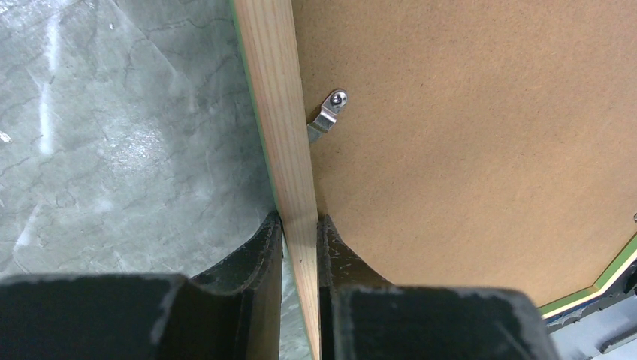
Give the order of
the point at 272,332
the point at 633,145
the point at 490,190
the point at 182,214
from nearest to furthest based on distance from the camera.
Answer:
the point at 272,332
the point at 182,214
the point at 490,190
the point at 633,145

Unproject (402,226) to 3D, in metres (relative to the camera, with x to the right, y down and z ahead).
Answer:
(0.046, 0.024, 0.176)

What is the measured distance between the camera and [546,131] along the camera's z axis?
164 millimetres

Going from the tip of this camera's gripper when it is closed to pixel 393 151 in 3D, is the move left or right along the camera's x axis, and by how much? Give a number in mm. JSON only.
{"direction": "right", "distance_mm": 39}

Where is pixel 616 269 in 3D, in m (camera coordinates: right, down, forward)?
(0.305, 0.089, 0.327)

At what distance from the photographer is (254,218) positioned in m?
0.151

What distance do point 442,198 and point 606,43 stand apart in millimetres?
97

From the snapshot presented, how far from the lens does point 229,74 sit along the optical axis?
0.355 feet

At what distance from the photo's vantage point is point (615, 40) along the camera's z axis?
0.141m

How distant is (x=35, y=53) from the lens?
0.088 meters

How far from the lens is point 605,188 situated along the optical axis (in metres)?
0.225

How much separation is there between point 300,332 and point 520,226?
0.170 m

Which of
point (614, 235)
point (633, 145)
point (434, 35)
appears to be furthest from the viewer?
point (614, 235)

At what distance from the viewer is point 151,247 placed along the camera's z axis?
0.142m

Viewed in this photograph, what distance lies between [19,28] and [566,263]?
38.4cm

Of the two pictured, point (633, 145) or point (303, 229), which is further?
point (633, 145)

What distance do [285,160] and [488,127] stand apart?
97mm

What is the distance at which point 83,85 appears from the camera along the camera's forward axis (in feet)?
0.315

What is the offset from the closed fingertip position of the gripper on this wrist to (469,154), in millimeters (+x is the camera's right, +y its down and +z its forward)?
(80, -31, 7)

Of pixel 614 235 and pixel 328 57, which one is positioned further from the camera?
pixel 614 235

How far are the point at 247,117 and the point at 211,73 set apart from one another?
20 mm

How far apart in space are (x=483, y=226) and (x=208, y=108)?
0.177 meters

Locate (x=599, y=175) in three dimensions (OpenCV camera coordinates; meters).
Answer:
(0.185, -0.005, 0.210)

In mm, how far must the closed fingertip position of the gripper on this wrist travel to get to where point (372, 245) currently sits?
50

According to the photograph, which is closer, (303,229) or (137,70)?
(137,70)

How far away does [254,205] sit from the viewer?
146mm

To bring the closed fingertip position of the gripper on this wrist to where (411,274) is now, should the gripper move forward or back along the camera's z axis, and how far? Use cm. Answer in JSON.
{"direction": "forward", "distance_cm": 6.2}
